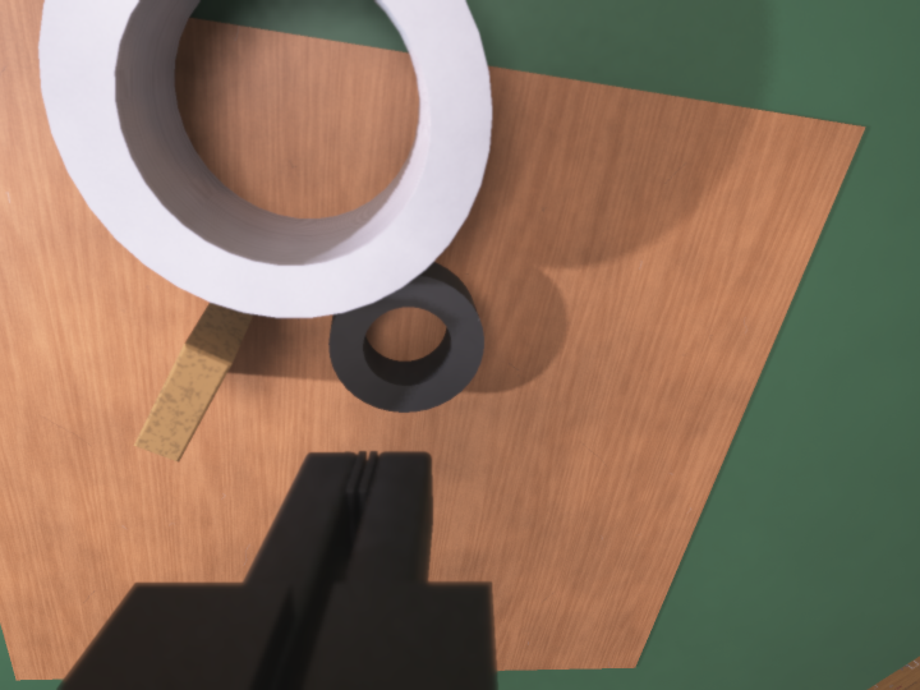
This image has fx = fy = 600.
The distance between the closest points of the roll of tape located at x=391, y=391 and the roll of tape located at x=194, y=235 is 0.2 inches.
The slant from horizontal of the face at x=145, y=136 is 90 deg.
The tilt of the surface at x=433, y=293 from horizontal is 0 deg.
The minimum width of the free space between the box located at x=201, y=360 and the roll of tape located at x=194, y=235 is 0.4 inches.
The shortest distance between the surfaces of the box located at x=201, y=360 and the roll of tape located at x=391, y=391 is 1.0 inches.
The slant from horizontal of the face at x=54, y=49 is 0 deg.
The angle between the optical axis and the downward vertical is 28 deg.
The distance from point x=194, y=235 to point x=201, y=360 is 1.4 inches.
